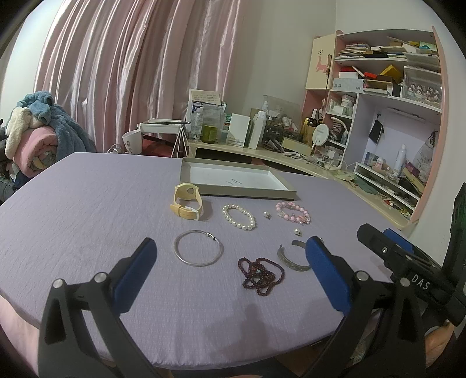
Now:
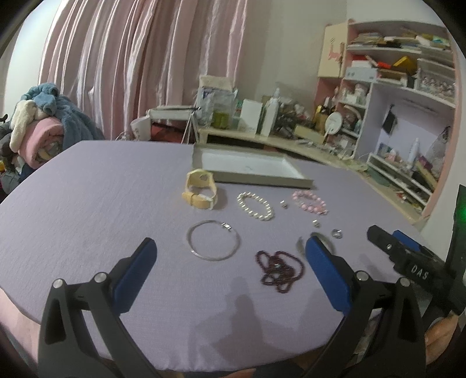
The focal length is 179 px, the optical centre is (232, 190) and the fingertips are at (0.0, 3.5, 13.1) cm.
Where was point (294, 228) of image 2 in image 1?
[276, 237]
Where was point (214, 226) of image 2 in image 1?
[199, 235]
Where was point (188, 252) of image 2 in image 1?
[176, 258]
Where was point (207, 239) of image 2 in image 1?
[193, 247]
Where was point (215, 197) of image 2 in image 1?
[200, 209]
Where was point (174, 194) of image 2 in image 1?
[163, 206]
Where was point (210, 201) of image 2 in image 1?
[196, 212]
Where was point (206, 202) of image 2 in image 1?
[192, 213]
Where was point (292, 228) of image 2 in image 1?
[274, 236]
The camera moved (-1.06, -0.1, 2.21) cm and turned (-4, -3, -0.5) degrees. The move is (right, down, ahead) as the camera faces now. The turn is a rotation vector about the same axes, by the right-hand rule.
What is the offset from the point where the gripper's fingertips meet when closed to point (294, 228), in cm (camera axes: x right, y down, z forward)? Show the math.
Same point in image 1: (276, 237)
Lens distortion: small
Corrected for the turn = (276, 237) rotated by (4, 3, 0.5) degrees = (285, 225)
Shift in x = 285 − 294 = -9 px, too small to triangulate
Depth ≈ 28.6 cm
Right of the camera ≈ 10.6 cm
Down from the camera ≈ 6.5 cm
Offset = (right, down, depth) − fingertips = (10.6, 6.5, 28.6) − (0.0, 3.5, 13.1) = (10.6, 3.0, 15.5) cm
Between the fingers? no
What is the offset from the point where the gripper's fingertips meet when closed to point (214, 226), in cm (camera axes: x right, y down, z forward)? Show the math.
Same point in image 1: (199, 235)
Lens distortion: small
Corrected for the turn = (199, 235) rotated by (4, 3, 0.5) degrees = (209, 221)
Shift in x = 209 − 214 = -5 px, too small to triangulate
Depth ≈ 26.2 cm
Right of the camera = (x − centre x) × depth ÷ focal length = (214 − 232) × 26.2 ÷ 179 = -2.6 cm
Down from the camera = (y − centre y) × depth ÷ focal length = (226 − 190) × 26.2 ÷ 179 = 5.3 cm
Offset = (right, down, depth) − fingertips = (-2.6, 5.3, 26.2) − (0.0, 3.5, 13.1) = (-2.6, 1.8, 13.1) cm
Between the fingers? no
